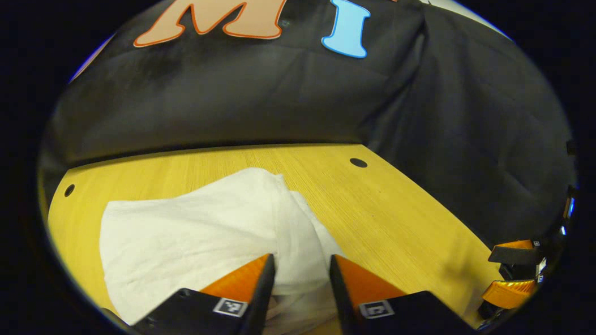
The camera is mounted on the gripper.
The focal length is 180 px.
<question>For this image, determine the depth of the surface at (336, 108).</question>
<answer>The depth is 506 millimeters.</answer>
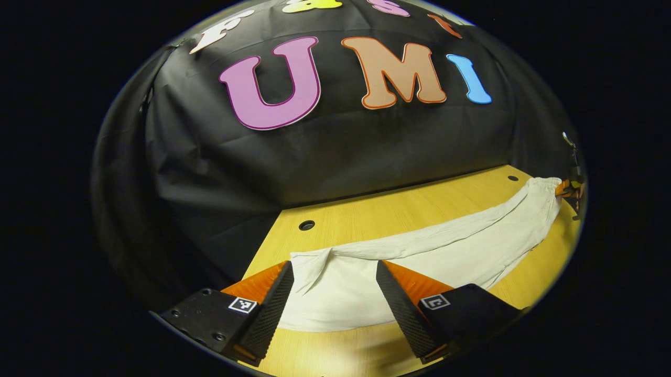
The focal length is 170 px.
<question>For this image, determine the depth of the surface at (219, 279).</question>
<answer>The depth is 502 millimeters.</answer>
